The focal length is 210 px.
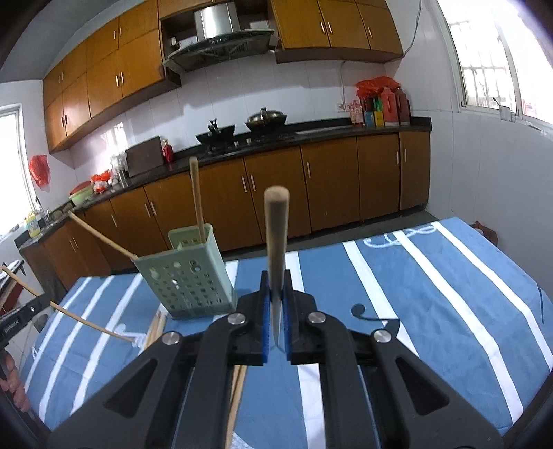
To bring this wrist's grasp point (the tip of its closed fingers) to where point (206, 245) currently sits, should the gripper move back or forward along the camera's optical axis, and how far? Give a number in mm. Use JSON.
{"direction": "forward", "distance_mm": 139}

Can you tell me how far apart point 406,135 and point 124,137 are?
2.535m

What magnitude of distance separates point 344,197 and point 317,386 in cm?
144.0

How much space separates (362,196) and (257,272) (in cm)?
133.8

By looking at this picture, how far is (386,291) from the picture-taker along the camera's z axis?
310 millimetres

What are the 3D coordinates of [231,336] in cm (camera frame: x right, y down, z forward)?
(-1.5, 3.9, 6.7)

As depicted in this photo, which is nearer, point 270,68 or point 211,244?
point 211,244

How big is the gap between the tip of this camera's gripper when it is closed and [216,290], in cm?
21.1

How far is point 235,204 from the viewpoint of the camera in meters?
1.443

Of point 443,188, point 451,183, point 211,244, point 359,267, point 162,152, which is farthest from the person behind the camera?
point 162,152

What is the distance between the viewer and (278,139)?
139.6cm

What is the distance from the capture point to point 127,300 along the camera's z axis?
0.383 m

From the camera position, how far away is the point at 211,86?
1.522 metres

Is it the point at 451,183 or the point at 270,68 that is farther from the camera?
the point at 270,68

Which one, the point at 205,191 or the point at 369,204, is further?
the point at 369,204

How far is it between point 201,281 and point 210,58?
1.788 m

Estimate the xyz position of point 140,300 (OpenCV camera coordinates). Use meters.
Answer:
(-0.299, 0.167, 0.379)

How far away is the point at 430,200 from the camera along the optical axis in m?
1.550

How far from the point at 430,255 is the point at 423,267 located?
0.046 m

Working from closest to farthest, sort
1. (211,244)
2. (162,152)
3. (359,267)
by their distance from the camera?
(211,244), (359,267), (162,152)

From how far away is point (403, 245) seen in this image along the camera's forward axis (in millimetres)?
407

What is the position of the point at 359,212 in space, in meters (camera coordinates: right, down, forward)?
(0.656, -0.101, 1.576)

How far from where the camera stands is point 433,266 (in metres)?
0.324

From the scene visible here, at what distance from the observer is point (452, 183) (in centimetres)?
122.4

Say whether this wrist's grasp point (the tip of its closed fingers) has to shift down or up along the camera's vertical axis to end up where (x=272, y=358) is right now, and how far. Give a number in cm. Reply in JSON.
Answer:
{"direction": "down", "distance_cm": 14.3}

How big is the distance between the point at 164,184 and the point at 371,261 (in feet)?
4.531

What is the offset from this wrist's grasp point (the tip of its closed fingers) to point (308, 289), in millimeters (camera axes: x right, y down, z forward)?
(56, 75, 227)
